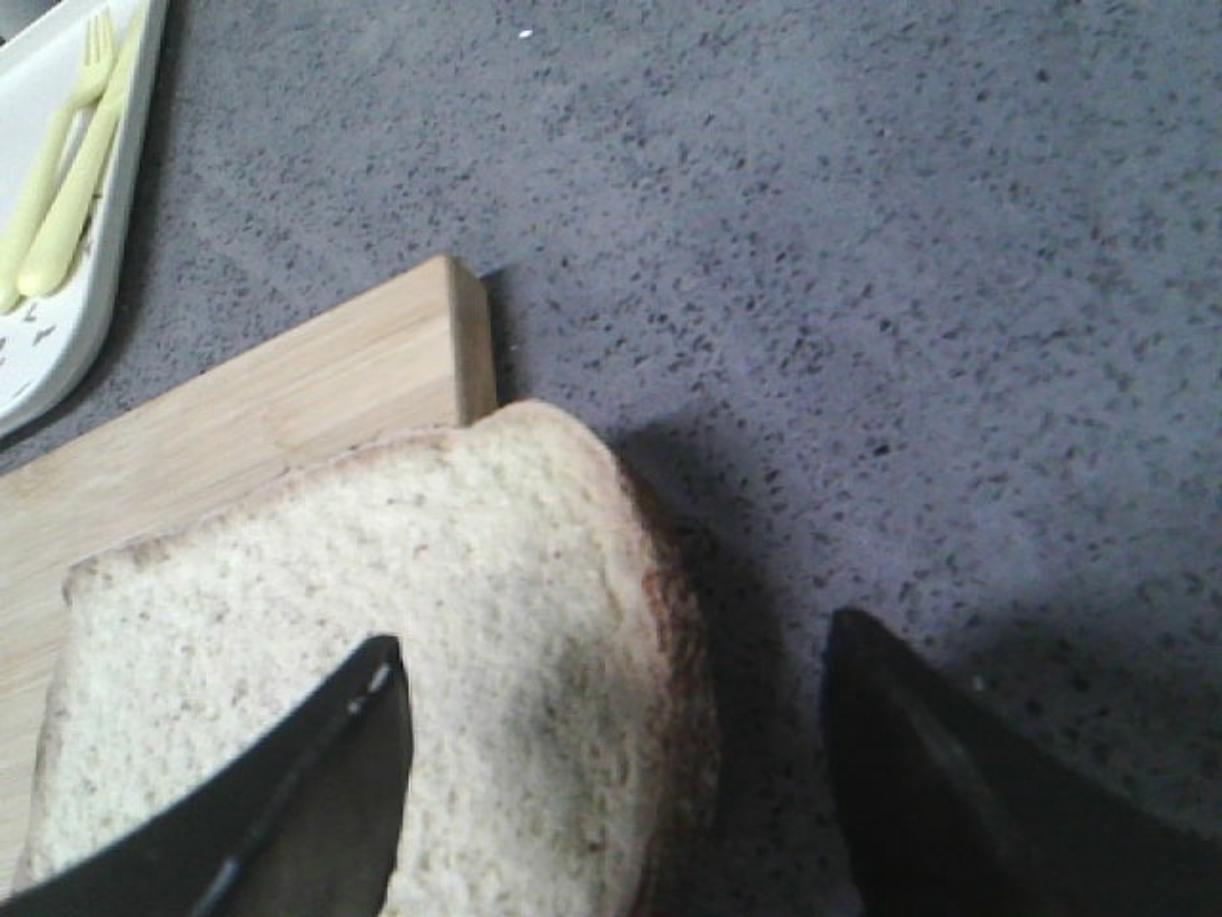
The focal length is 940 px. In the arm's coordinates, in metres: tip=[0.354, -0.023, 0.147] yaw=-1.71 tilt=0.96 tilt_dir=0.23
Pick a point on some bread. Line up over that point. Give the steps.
Bread: pixel (499, 543)
Where the gripper would land: (697, 727)
Gap right in the picture ≈ -0.033 m
Gap up in the picture ≈ 0.034 m
Picture right, in the arm's axes = (cos(yaw), sin(yaw)) = (cos(-1.71), sin(-1.71)) = (-0.139, -0.990)
Picture up, in the arm's axes = (-sin(yaw), cos(yaw)) = (0.990, -0.139)
Move = gap right × picture right + gap up × picture up = -0.033 × (-0.139, -0.990) + 0.034 × (0.990, -0.139) = (0.038, 0.028) m
Target = tip + move = (0.354, -0.023) + (0.038, 0.028) = (0.392, 0.005) m
Distance to move = √(0.038² + 0.028²) = 0.047 m
Already lined up (within 0.02 m)? 0.047 ≥ 0.02, so no
